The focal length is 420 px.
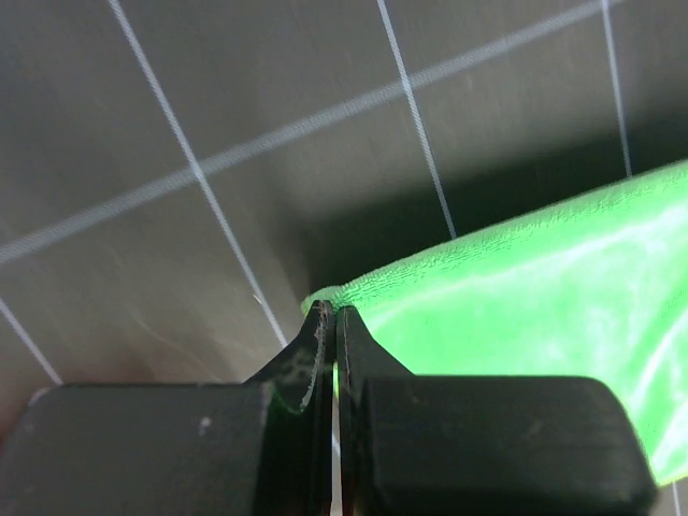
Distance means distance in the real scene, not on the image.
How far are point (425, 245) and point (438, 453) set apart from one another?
0.197 metres

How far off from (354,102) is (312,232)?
0.211 feet

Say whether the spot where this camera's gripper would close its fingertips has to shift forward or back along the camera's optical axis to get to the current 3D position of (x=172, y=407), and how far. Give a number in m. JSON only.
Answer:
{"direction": "back", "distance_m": 0.117}

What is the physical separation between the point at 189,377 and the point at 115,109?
0.131 m

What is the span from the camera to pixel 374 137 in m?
0.202

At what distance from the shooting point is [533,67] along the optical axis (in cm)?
20.8

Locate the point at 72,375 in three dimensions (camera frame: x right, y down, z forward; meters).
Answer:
(-0.132, 0.056, 0.202)

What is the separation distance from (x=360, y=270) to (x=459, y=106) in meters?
0.094

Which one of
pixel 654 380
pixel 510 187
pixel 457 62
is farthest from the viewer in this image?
pixel 654 380

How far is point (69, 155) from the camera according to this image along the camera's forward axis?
6.98 inches

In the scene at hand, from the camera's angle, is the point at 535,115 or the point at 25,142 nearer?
the point at 25,142

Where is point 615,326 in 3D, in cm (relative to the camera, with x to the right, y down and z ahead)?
(15.1, 3.7, 23.3)

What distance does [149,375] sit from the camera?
0.691 feet

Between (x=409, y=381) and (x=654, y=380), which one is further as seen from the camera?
(x=654, y=380)

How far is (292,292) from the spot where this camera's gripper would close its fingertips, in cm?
6.9

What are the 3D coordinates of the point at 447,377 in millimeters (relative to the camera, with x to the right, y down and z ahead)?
(8, 10, 34)

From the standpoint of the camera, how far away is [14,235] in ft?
0.594

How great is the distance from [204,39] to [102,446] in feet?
0.607

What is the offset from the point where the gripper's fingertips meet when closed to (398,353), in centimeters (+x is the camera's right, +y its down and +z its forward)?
(3.0, 2.8, 6.0)

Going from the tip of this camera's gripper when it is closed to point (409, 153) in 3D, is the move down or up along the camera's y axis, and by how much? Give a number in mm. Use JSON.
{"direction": "up", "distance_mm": 71}

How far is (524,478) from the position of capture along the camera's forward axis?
29mm

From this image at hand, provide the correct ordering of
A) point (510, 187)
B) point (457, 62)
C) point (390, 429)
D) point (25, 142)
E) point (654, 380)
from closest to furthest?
point (390, 429), point (25, 142), point (457, 62), point (510, 187), point (654, 380)

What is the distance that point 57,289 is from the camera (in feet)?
0.625

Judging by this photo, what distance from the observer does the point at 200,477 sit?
29 mm

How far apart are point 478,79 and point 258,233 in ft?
0.429

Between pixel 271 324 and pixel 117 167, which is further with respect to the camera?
pixel 271 324

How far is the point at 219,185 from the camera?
0.193m
